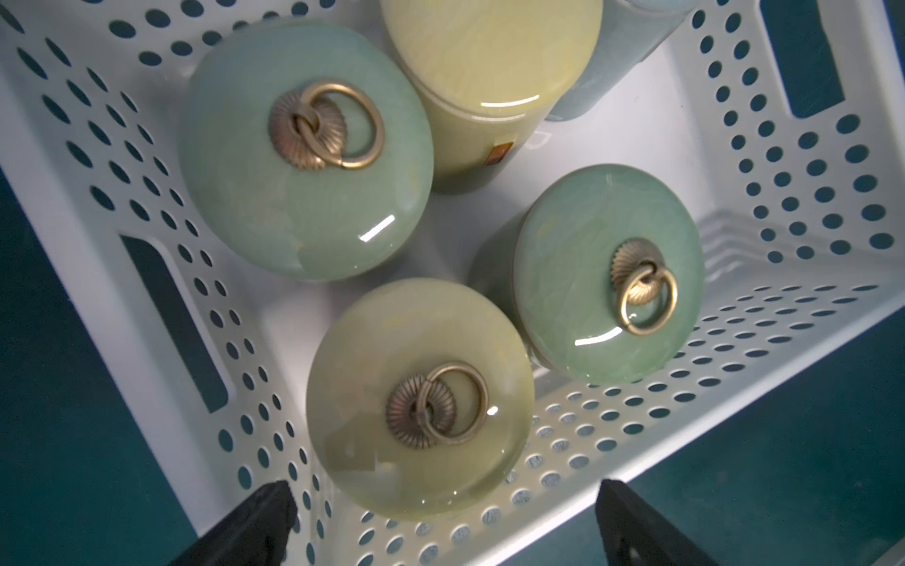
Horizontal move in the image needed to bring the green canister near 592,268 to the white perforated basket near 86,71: left.
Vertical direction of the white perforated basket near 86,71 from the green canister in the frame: up
